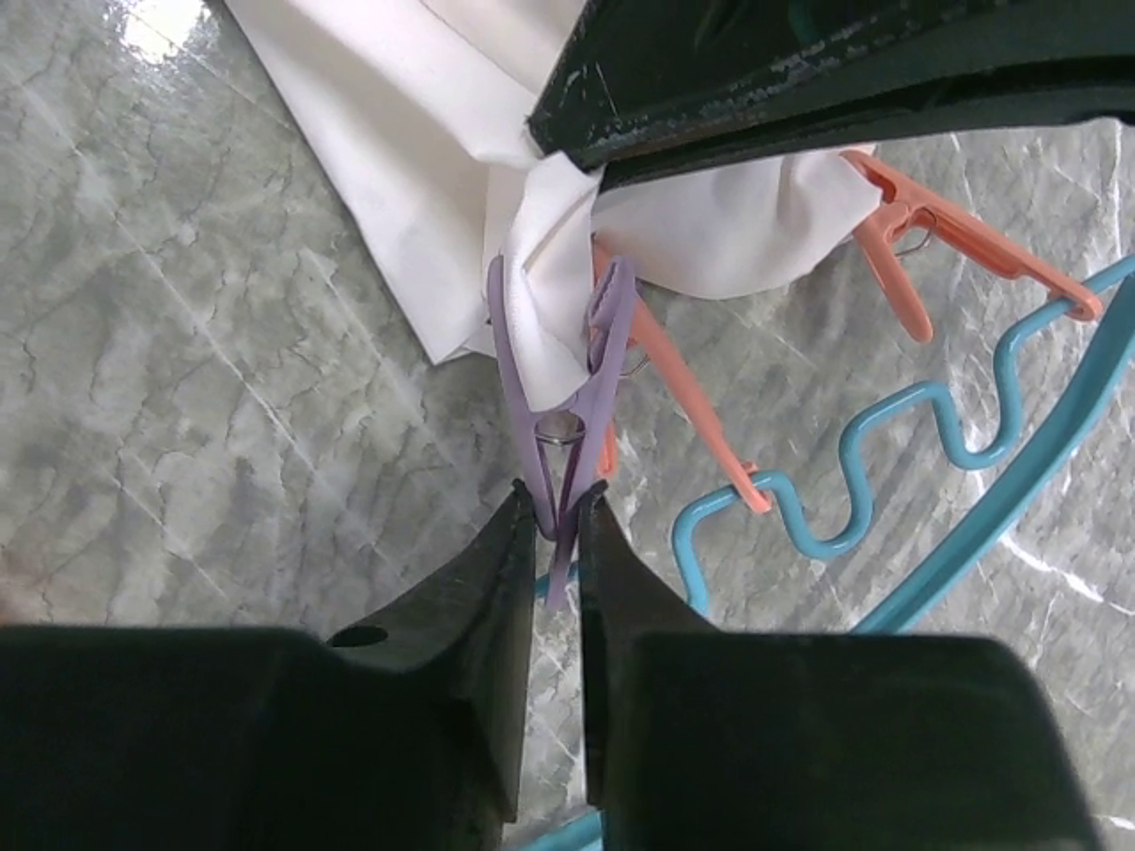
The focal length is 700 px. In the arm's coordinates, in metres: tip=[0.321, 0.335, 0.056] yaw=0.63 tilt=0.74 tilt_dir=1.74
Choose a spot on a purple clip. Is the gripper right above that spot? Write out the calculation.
Purple clip: at (516, 385)
Spot straight below the gripper: (556, 508)
Offset right in the image: about -0.012 m
Offset up in the image: about 0.030 m
Image right, in the arm's axes = (cos(yaw), sin(yaw)) = (cos(0.63), sin(0.63)) = (0.808, 0.589)
Image up, in the arm's axes = (-sin(yaw), cos(yaw)) = (-0.589, 0.808)
Move = offset right * image right + offset up * image up = -0.012 * (0.808, 0.589) + 0.030 * (-0.589, 0.808) = (-0.027, 0.017) m
Goal = tip + move = (0.321, 0.335) + (-0.027, 0.017) = (0.294, 0.352) m
Length of the move = sqrt((-0.027)^2 + 0.017^2) = 0.032 m
Lined up (within 0.02 m)? 0.032 >= 0.02, so no
